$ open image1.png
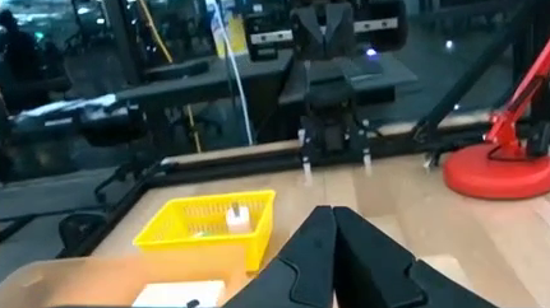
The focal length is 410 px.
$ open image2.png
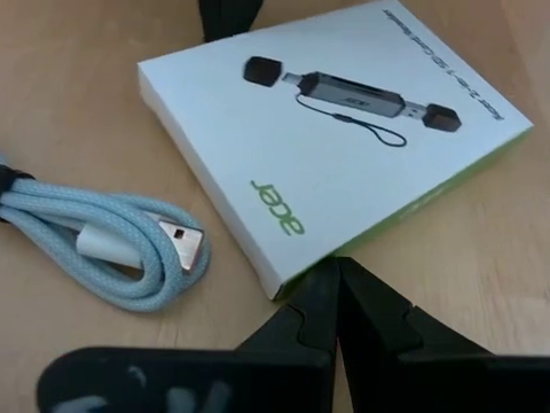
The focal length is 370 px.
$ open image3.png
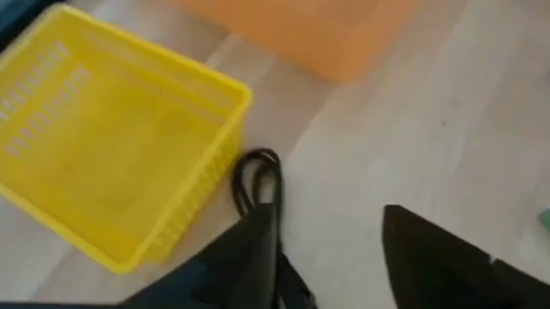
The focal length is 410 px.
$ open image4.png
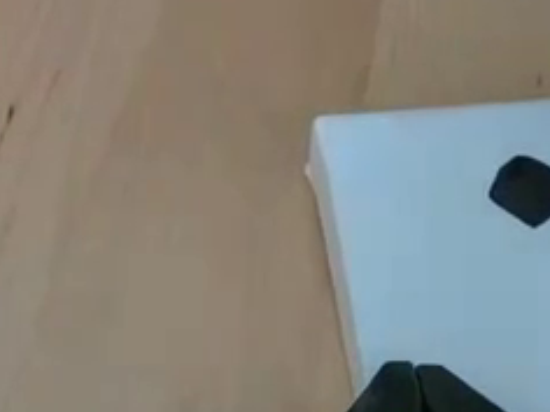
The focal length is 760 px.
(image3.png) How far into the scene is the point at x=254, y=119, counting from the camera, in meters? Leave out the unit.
0.27
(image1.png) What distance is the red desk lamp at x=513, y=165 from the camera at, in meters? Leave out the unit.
0.54
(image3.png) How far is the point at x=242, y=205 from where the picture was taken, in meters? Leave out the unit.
0.25
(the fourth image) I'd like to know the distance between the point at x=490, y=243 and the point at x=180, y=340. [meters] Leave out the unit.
0.05
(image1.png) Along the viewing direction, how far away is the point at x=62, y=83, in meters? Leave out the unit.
3.25
